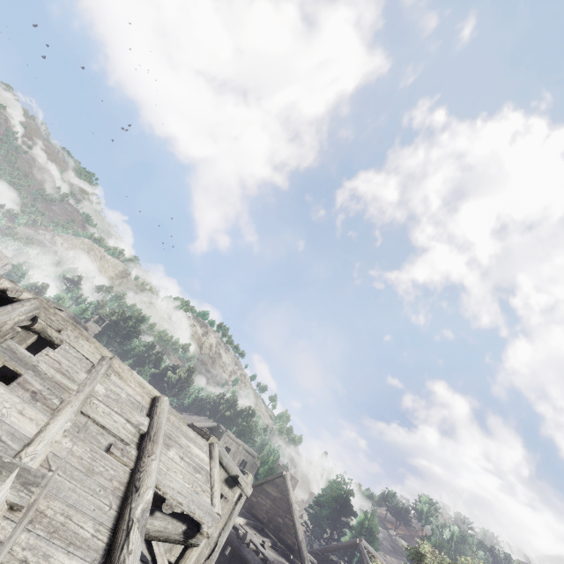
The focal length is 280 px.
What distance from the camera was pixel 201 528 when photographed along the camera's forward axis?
22.0ft

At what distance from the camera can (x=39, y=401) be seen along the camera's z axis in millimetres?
5703

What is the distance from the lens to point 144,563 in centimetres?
698

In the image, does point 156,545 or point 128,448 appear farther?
point 156,545

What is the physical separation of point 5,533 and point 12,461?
3.19 feet

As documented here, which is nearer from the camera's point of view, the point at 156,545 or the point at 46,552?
the point at 46,552

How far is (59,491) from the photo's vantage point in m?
4.70

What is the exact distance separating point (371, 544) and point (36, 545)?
37.4m

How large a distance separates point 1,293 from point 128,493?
6.36m

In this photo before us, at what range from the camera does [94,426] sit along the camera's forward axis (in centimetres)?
635

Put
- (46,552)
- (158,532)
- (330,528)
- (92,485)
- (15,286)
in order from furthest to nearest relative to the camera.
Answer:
(330,528) > (15,286) > (158,532) > (92,485) > (46,552)

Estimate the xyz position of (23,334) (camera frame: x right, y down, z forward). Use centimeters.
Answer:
(-854, 173, 931)

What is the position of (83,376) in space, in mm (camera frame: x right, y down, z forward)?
(-5021, 2394, 7125)

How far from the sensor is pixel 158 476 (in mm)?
6664

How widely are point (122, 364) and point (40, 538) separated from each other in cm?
497

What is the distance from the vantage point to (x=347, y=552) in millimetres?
28078

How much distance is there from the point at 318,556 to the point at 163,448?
23586mm

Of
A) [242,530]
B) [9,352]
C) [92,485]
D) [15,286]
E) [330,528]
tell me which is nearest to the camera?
[92,485]

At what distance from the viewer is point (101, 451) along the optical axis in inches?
234

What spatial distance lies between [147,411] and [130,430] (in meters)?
1.24

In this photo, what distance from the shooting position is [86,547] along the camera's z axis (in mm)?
4398

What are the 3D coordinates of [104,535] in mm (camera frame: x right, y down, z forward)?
(-2984, 4257, 4738)

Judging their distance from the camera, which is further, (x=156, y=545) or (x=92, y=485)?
(x=156, y=545)
